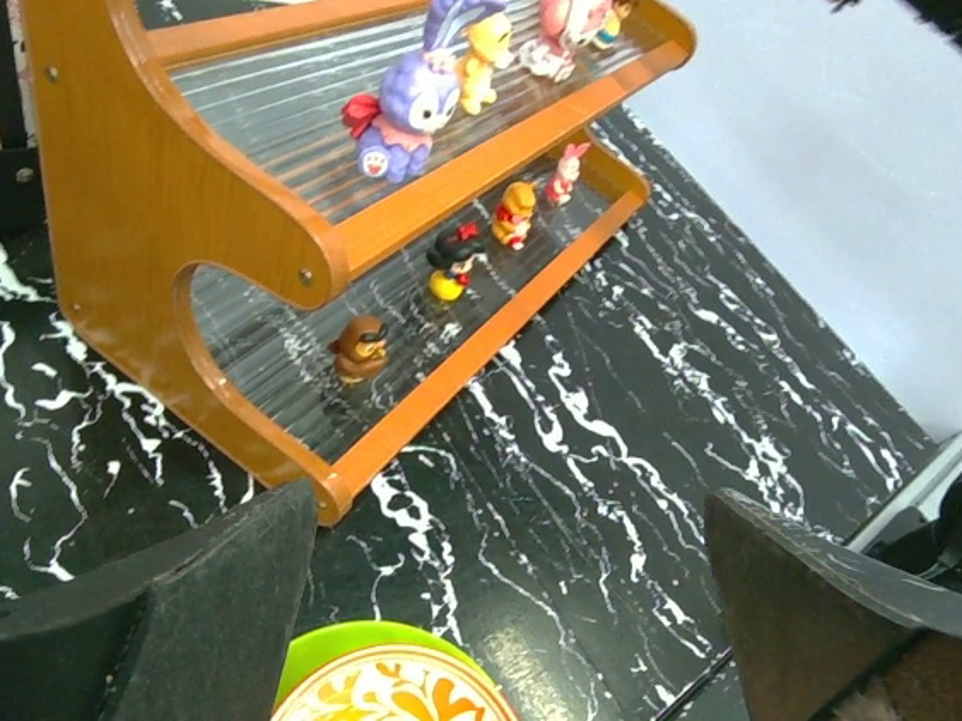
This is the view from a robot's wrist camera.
Tell me the distance between the small brown-headed toy at x=513, y=214 and the brown-haired figurine at x=357, y=351.
=> About 21.0 cm
the brown-haired figurine at x=357, y=351, width
=> About 3.9 cm
Which of these is closer to the viewer: the yellow toy at x=491, y=35 or the pink-and-white toy at x=559, y=188?
=> The yellow toy
How far away does the brown-haired figurine at x=357, y=351 sit from the point where this was shot?
=> About 37.0 cm
